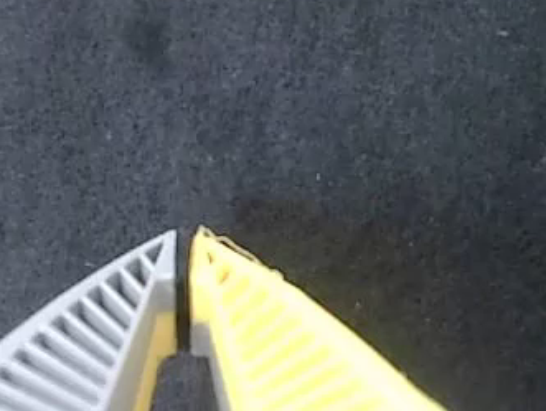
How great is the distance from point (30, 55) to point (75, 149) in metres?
0.022

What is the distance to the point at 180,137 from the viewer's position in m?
0.150

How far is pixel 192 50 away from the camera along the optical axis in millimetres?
149

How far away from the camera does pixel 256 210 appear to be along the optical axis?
14.9cm

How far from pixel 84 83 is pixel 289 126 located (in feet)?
0.141

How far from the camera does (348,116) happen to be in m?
0.148

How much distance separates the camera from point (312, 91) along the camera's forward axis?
0.485 ft

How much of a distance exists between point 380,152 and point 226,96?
0.106 ft

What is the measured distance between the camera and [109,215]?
0.152 m

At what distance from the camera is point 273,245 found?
0.150m

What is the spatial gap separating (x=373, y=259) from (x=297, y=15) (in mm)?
50

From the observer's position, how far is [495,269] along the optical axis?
0.147m

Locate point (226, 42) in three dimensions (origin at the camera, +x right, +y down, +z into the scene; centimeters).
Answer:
(-0.9, -3.3, 14.9)

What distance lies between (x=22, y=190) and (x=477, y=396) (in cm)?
9.8

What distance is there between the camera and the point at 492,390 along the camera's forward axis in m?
0.148

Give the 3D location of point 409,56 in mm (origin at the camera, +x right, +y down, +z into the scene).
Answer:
(27, -29, 146)

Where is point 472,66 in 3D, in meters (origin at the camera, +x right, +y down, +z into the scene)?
(0.038, -0.027, 0.146)

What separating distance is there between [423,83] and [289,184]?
3.2 centimetres
